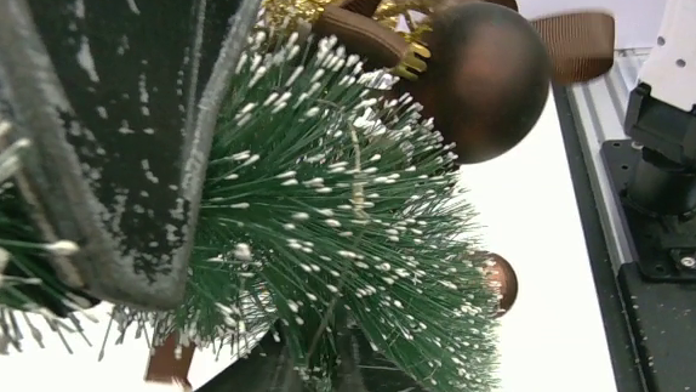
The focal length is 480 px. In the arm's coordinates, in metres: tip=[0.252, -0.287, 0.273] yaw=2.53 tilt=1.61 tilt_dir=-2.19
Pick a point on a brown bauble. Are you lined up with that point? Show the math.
Brown bauble: at (484, 85)
Going straight down, the gripper lands at: (317, 322)
Offset right in the image ≈ 0.059 m
Offset up in the image ≈ 0.041 m
Image right, in the arm's axes = (cos(yaw), sin(yaw)) = (cos(2.53), sin(2.53)) = (-0.819, 0.574)
Image up, in the arm's axes = (-sin(yaw), cos(yaw)) = (-0.574, -0.819)
Move = offset right · image right + offset up · image up = 0.059 · (-0.819, 0.574) + 0.041 · (-0.574, -0.819) = (-0.072, 0.000) m
Target = tip + move = (0.252, -0.287) + (-0.072, 0.000) = (0.180, -0.287) m
Length of the move = √((-0.072)² + 0.000²) = 0.072 m
Lined up (within 0.02 m)? 0.072 ≥ 0.02, so no
